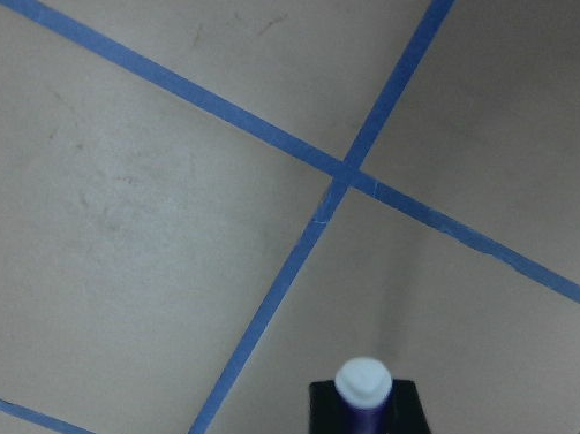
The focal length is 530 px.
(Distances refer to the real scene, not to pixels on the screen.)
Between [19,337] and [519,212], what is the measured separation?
1.017 feet

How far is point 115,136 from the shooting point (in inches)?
11.45

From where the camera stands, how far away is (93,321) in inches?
13.06

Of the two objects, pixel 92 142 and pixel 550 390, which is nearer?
pixel 92 142

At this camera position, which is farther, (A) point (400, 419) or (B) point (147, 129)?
(B) point (147, 129)

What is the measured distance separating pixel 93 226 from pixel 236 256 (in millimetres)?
82

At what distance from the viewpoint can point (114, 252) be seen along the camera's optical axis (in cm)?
31.5

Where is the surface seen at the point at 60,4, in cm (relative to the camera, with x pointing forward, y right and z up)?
(26.7, -11.1, 10.4)

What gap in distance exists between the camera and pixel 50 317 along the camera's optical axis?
331 millimetres

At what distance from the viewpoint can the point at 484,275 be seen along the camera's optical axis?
0.318 metres

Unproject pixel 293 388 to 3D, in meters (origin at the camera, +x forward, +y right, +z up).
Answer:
(0.348, 0.002, -0.112)

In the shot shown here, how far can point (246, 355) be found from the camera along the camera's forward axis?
0.339 meters

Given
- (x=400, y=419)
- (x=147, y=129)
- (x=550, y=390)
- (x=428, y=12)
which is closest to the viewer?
(x=400, y=419)

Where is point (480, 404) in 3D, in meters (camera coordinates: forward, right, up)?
(0.352, 0.128, -0.127)

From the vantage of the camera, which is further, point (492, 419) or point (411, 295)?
point (492, 419)

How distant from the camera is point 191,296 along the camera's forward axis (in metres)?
0.325

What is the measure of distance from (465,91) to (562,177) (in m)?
0.077

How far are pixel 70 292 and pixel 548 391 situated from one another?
312 millimetres

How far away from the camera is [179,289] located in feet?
1.060

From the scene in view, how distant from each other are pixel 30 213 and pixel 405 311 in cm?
22.5

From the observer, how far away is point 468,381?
0.346m

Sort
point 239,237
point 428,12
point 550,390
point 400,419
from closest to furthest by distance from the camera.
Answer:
point 400,419 < point 428,12 < point 239,237 < point 550,390
